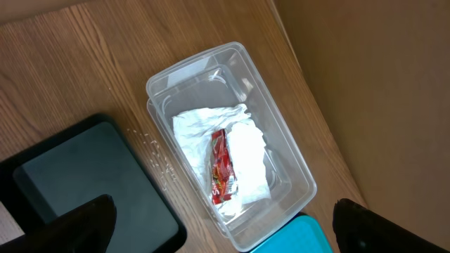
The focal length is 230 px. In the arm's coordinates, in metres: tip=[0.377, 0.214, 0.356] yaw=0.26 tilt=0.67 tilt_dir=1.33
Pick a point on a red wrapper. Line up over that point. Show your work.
Red wrapper: pixel (223, 178)
Where the gripper would land: (158, 165)
Gap right in the picture: about 0.111 m
Gap up in the picture: about -0.020 m
Picture right, in the arm's axes = (cos(yaw), sin(yaw)) = (cos(0.26), sin(0.26)) = (0.966, 0.257)
Picture up, in the arm's axes = (-sin(yaw), cos(yaw)) = (-0.257, 0.966)
Move = gap right * picture right + gap up * picture up = 0.111 * (0.966, 0.257) + (-0.020) * (-0.257, 0.966) = (0.112, 0.009) m
New position = tip + move = (0.377, 0.214) + (0.112, 0.009) = (0.489, 0.223) m
Distance to move = sqrt(0.112^2 + 0.009^2) = 0.112 m
Lined up before the move (within 0.02 m)? 0.112 >= 0.02, so no
